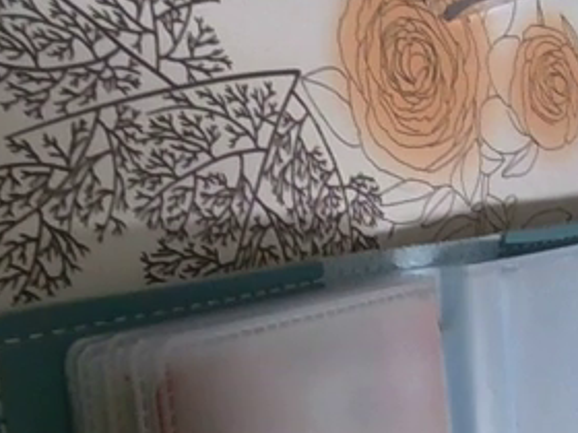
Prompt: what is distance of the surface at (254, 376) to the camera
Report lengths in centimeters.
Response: 10.4 cm

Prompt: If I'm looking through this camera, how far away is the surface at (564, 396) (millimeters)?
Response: 161 mm

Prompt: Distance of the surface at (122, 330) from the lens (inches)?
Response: 3.9 in

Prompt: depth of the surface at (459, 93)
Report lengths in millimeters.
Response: 159 mm

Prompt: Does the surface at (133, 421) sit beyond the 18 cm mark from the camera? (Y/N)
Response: N

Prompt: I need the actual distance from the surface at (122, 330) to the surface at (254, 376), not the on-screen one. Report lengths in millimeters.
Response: 18 mm

